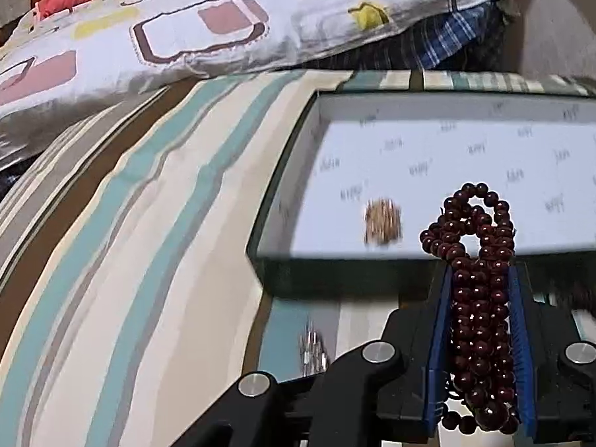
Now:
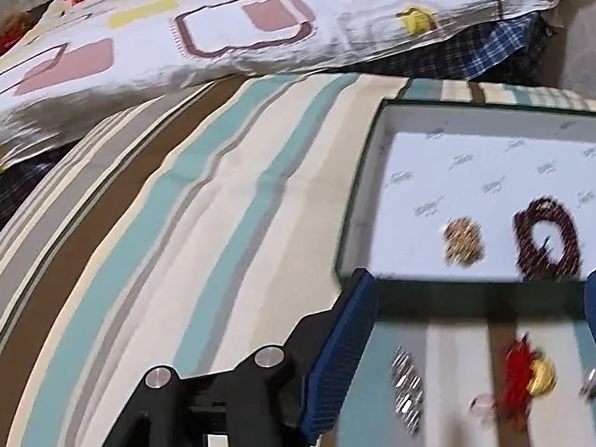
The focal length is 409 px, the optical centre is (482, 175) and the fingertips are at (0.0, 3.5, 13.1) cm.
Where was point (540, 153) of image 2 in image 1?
[472, 134]
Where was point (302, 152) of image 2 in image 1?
[242, 145]
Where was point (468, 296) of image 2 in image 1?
[381, 275]
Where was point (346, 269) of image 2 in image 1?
[263, 250]
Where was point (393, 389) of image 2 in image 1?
[301, 367]
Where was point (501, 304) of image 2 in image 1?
[414, 282]
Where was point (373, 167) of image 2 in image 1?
[303, 155]
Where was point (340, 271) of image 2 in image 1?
[253, 252]
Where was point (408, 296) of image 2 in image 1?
[322, 276]
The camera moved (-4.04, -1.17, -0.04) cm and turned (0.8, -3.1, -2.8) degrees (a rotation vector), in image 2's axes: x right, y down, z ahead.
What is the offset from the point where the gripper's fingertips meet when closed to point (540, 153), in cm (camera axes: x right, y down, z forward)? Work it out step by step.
Match in image 1: (472, 134)
Lens distortion: small
Corrected for the turn = (472, 134) rotated by (-0.8, 3.1, 2.8) degrees = (496, 140)
Shift in x = 496 − 540 = -44 px
Pixels from centre = 496 − 482 = 14 px
Depth = (focal length × move right − pixels from centre × move ahead) ÷ shift = (409 × (-4.04) − 14 × (-0.04)) ÷ (-44) = (-1652.36 − (-0.56)) ÷ (-44) = -1651.8 ÷ (-44) = 37.5 cm
Right of the camera = (x − centre x) × depth ÷ focal length = (540 − 482) × 37.5 ÷ 409 = 5.3 cm
Down from the camera = (y − centre y) × depth ÷ focal length = (153 − 175) × 37.5 ÷ 409 = -2.0 cm
From the fingertips = (right, down, depth) − fingertips = (5.3, -2.0, 37.5) − (0.0, 3.5, 13.1) = (5.3, -5.5, 24.4) cm
Between the fingers? no
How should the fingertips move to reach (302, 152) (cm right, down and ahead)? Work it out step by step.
Match in image 1: (242, 145)
Lens distortion: too large to triangulate
Depth ≈ 33.4 cm
Right of the camera ≈ -15.8 cm
Down from the camera ≈ -2.0 cm
From the fingertips = (right, down, depth) − fingertips = (-15.8, -2.0, 33.4) − (0.0, 3.5, 13.1) = (-15.8, -5.5, 20.3) cm
Between the fingers? no
